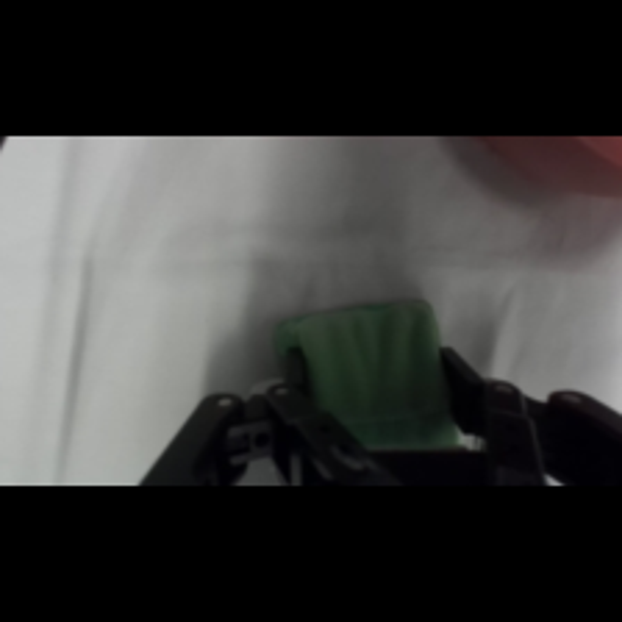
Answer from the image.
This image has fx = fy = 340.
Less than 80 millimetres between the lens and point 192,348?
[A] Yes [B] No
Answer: B
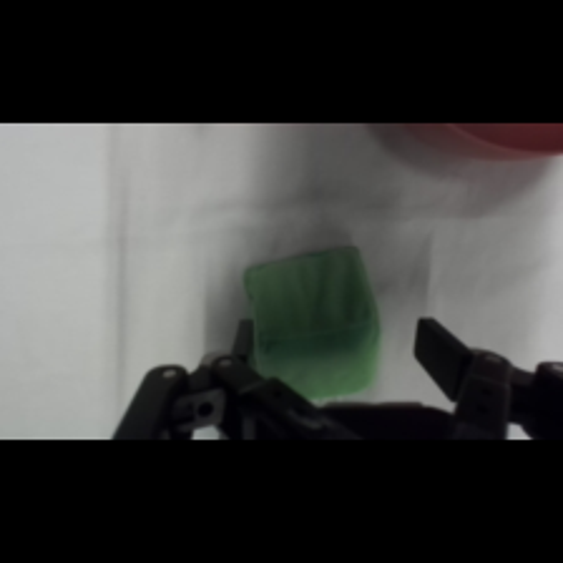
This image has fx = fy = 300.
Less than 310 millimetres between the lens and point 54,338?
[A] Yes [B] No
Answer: A
